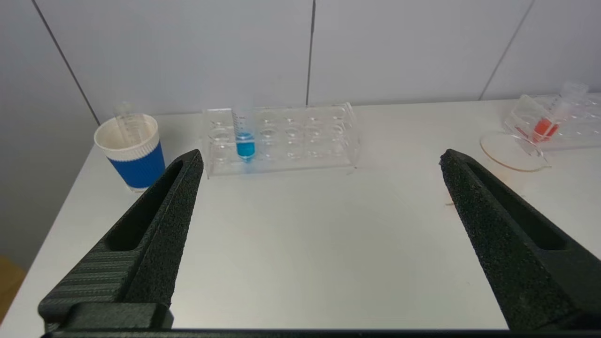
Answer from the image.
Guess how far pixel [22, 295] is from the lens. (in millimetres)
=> ~341 millimetres
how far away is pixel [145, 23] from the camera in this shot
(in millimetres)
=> ~464 millimetres
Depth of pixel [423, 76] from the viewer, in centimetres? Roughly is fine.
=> ~62 centimetres
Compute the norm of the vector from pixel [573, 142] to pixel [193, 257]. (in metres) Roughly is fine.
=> ~0.68 metres
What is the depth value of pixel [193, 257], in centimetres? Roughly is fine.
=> ~38 centimetres
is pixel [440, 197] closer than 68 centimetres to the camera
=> yes
